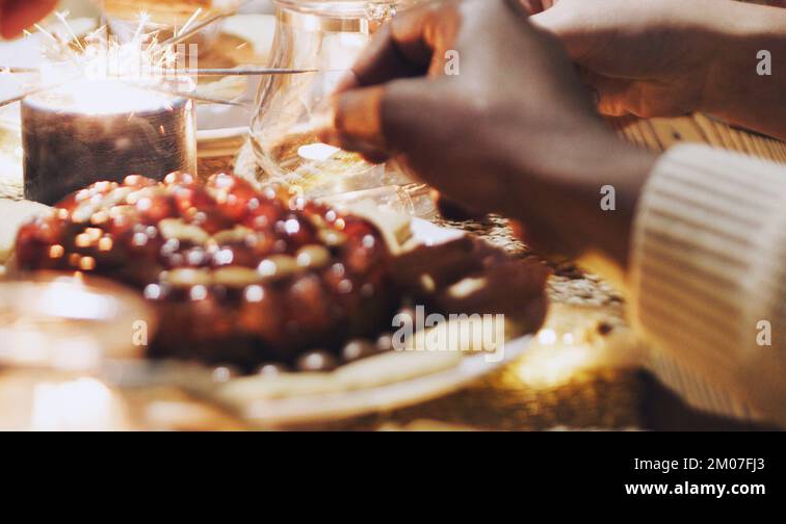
what is distance of the white ceramic plate near <253, 408> to the camera
The distance between the lens and the white ceramic plate near <253, 408> is 0.715 m.
Could you figure out which of the burning candle near <102, 136> and the glass candle holder near <36, 357> is farther away?
Looking at the burning candle near <102, 136> and the glass candle holder near <36, 357>, the one further back is the burning candle.
Please tell me how long the burning candle near <102, 136> is.
Lengthwise, the burning candle near <102, 136> comes in at around 0.091 m.
